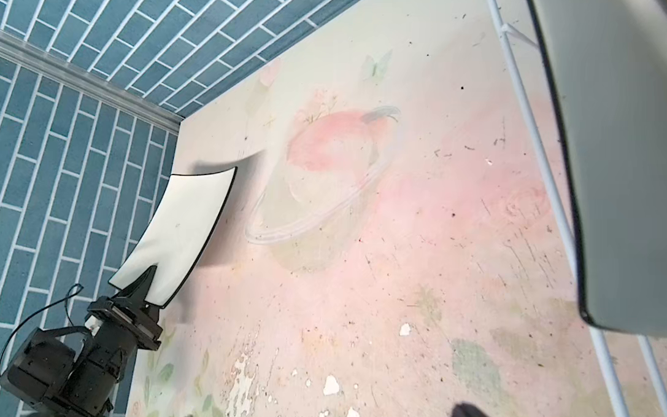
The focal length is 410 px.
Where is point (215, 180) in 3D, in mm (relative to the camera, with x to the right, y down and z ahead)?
(-186, -40, 621)

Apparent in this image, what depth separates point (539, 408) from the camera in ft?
1.082

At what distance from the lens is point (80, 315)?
2.358ft

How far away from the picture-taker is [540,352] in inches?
13.33

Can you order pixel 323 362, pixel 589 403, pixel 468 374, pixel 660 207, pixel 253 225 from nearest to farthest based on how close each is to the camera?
pixel 660 207 → pixel 589 403 → pixel 468 374 → pixel 323 362 → pixel 253 225

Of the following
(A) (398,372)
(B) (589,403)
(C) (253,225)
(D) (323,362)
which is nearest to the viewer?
(B) (589,403)

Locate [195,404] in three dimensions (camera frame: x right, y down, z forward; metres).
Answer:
(-0.202, 0.265, 0.581)

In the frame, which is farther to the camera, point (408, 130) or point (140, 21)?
point (140, 21)

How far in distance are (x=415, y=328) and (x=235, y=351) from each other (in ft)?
0.871

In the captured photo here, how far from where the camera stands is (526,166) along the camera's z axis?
380 millimetres

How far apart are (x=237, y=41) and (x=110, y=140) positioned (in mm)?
359

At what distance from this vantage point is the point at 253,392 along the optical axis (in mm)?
514

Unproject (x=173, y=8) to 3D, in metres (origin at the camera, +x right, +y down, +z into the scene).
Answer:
(-0.257, -0.302, 0.621)

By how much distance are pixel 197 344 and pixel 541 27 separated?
59.9 centimetres

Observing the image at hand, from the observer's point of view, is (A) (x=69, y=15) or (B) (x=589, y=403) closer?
(B) (x=589, y=403)

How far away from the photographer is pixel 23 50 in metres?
0.683

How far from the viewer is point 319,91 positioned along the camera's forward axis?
23.02 inches

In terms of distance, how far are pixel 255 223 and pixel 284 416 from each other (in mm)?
241

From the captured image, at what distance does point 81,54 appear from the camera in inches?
28.24

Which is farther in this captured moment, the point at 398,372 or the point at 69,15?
the point at 69,15

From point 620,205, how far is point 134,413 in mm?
785

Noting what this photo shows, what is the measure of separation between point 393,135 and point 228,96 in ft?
1.334

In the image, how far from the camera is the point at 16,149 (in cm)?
66.5
